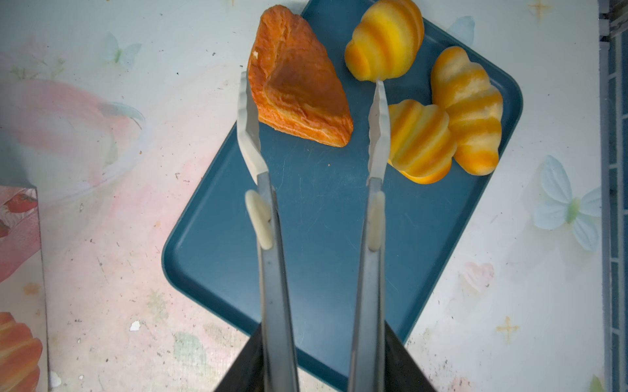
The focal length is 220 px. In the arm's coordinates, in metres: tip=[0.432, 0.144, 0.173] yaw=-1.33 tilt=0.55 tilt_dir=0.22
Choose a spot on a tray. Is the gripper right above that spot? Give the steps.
Tray: pixel (323, 220)
Where the gripper would land: (315, 266)
Gap right in the picture ≈ 0.010 m
Gap up in the picture ≈ 0.047 m
Picture right, in the arm's axes = (cos(yaw), sin(yaw)) = (cos(-1.33), sin(-1.33)) = (0.238, -0.971)
Picture up, in the arm's axes = (-sin(yaw), cos(yaw)) = (0.971, 0.238)
Move = gap right × picture right + gap up × picture up = 0.010 × (0.238, -0.971) + 0.047 × (0.971, 0.238) = (0.048, 0.001) m
Goal = tip + move = (0.432, 0.144) + (0.048, 0.001) = (0.480, 0.145) m
Distance to move = √(0.048² + 0.001²) = 0.048 m
Lined up (within 0.02 m)? 0.048 ≥ 0.02, so no
